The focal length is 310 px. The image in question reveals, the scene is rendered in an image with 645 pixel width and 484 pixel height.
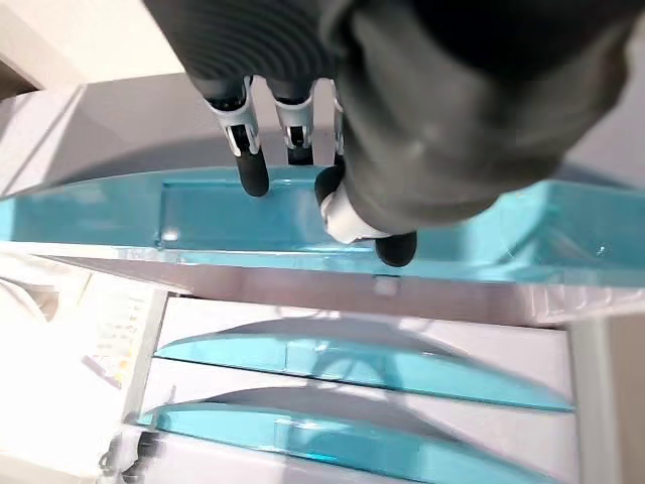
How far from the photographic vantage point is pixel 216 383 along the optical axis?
0.33 meters

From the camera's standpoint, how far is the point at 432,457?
264mm

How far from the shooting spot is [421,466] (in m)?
0.26

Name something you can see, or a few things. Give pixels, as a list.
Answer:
- blue handle strip (203, 217)
